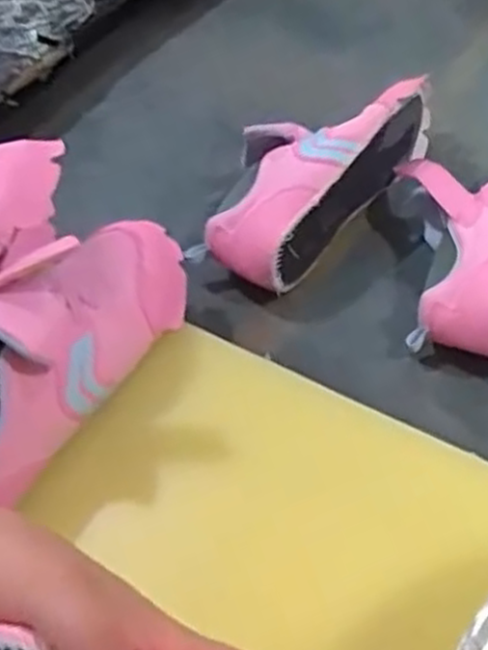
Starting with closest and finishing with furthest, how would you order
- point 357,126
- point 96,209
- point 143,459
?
point 143,459
point 357,126
point 96,209

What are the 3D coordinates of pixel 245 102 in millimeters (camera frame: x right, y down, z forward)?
(4, -233, 818)

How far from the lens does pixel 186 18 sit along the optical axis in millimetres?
949

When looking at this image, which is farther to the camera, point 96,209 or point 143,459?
point 96,209

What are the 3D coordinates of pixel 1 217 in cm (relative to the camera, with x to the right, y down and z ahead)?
(-15.1, -6.9, 52.2)

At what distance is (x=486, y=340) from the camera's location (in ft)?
1.814

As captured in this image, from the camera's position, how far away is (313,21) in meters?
0.886

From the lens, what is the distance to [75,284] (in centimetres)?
56.5

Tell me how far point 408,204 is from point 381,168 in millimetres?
43

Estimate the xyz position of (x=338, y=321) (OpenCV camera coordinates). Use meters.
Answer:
(0.080, -0.003, 0.641)

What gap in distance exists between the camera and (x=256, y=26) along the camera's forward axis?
899mm

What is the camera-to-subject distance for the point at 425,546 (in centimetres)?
45.6

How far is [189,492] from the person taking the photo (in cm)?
50.8

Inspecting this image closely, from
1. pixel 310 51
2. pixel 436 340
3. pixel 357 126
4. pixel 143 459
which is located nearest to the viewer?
pixel 143 459

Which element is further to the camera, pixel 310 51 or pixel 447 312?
pixel 310 51

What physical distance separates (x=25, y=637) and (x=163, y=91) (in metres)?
0.671

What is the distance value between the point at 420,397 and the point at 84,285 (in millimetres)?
262

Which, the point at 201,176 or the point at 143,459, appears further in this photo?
the point at 201,176

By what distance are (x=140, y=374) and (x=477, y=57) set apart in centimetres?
53.4

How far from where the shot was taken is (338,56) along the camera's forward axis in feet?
2.808

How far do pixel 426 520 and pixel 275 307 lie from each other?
25.3 cm

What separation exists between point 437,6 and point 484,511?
0.674 m

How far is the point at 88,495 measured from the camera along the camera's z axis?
0.515 m
